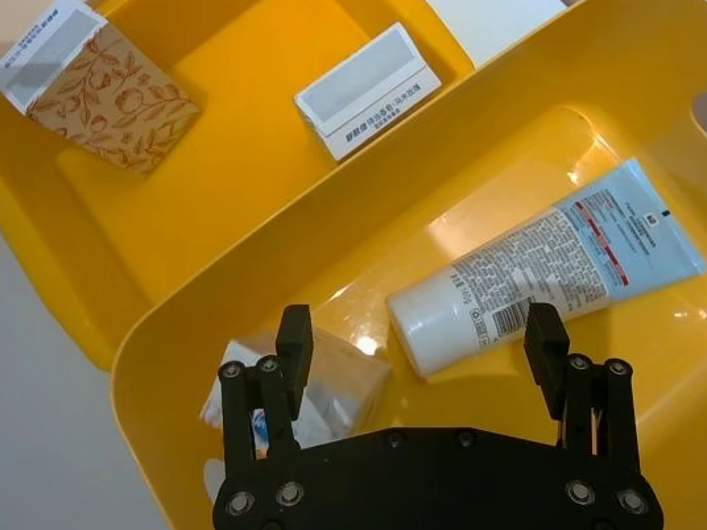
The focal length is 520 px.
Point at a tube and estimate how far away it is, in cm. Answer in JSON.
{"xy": [545, 269], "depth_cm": 28.2}
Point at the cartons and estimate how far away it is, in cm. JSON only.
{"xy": [367, 107], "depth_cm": 23.4}
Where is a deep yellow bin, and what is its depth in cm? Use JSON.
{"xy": [703, 20], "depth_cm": 22.0}
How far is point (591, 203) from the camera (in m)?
0.29
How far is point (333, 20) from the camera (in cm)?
35.6
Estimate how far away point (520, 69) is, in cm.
24.2
